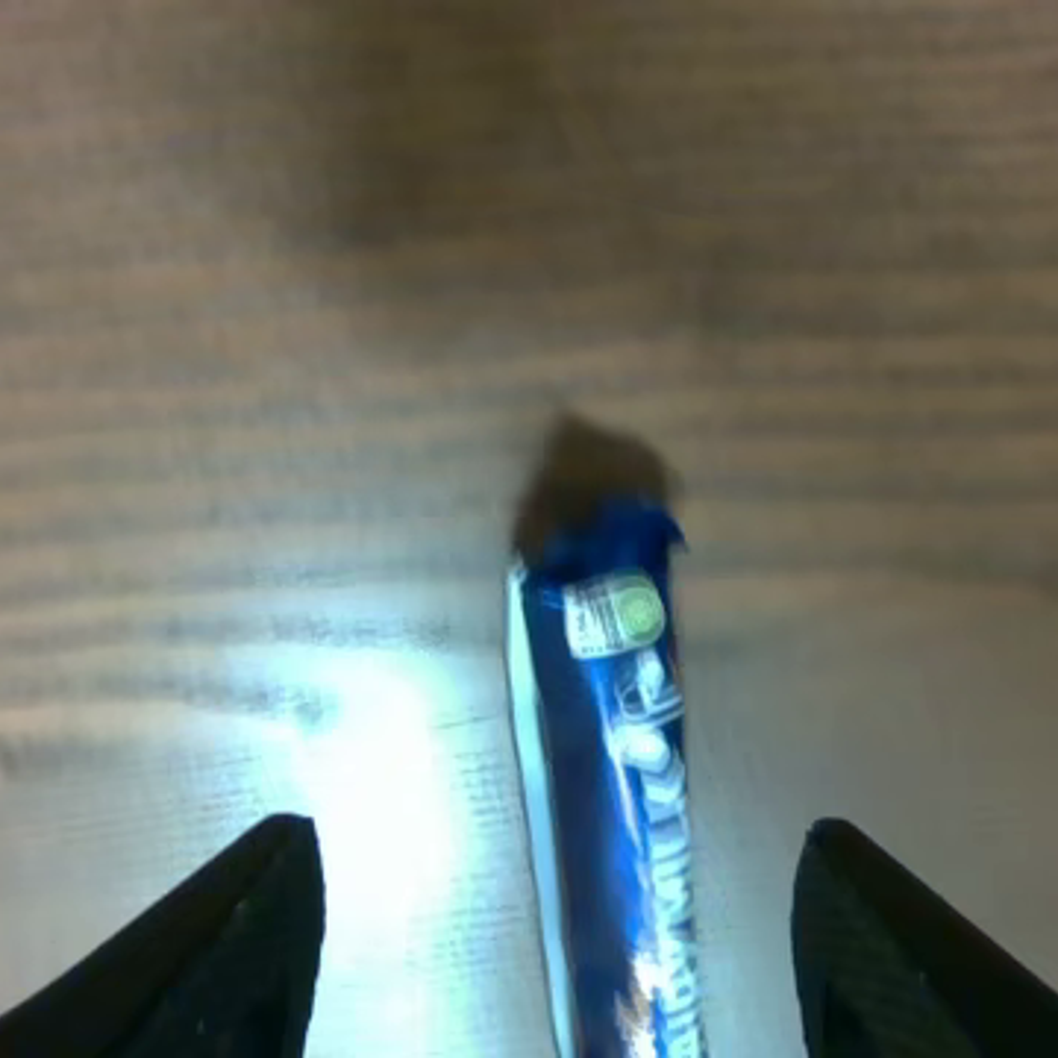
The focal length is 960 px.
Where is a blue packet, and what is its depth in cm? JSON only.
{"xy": [598, 703], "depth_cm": 17.3}
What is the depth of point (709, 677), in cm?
20.3
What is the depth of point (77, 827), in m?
0.198
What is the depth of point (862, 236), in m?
0.184
